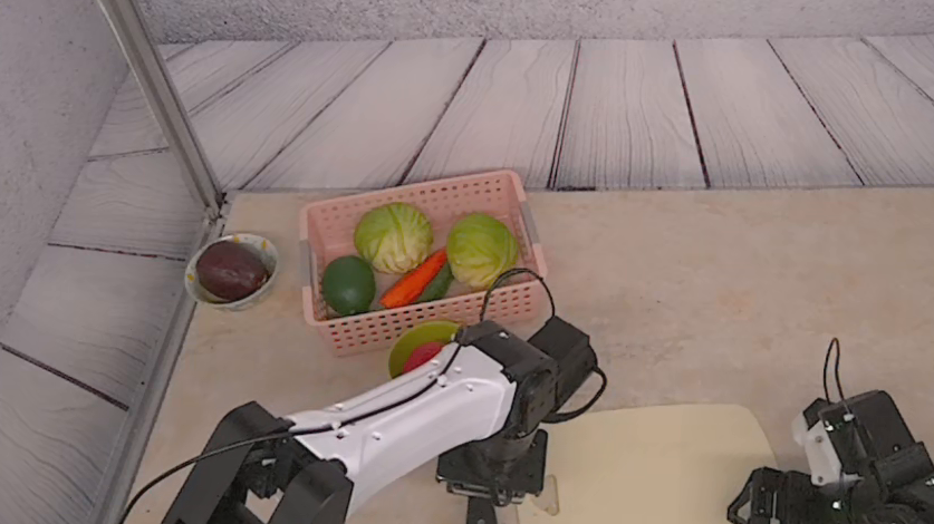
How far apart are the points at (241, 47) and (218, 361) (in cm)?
40.3
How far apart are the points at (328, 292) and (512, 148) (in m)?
0.332
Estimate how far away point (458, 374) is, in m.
0.611
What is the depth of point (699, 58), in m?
1.097
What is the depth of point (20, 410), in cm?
83.8
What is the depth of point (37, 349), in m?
0.846
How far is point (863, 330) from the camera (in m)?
1.079
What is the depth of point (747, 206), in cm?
123.4
